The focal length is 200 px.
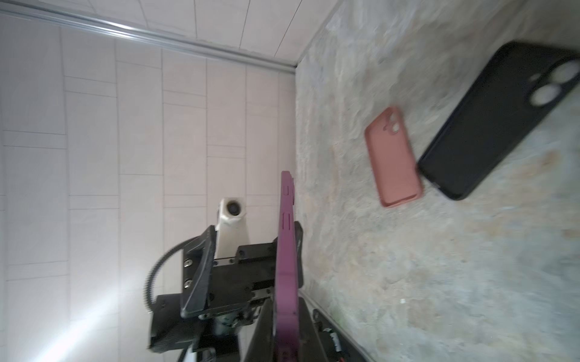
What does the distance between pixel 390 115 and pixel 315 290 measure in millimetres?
471

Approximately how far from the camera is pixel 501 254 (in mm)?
216

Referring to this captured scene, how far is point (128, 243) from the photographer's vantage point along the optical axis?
621 mm

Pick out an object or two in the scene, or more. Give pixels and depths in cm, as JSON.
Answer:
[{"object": "phone", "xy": [285, 250], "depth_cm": 9.1}]

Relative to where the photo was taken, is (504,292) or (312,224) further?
(312,224)

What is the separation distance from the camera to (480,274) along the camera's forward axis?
0.762ft

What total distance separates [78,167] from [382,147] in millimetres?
782

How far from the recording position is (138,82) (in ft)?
2.02

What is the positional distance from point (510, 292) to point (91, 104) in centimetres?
92.2

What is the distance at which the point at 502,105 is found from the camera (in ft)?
0.70

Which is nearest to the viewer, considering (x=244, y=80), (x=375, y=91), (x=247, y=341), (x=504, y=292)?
(x=504, y=292)

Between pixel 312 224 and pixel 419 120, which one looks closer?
pixel 419 120

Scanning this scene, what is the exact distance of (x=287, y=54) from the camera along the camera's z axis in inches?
27.48

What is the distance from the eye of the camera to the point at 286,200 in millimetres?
123

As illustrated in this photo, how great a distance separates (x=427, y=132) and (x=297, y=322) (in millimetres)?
323

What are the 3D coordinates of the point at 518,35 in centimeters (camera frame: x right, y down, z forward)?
(23.9, -15.0, 20.5)

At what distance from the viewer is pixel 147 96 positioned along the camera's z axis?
625 millimetres

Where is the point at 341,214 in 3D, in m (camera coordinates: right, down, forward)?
(0.146, 0.043, 0.478)
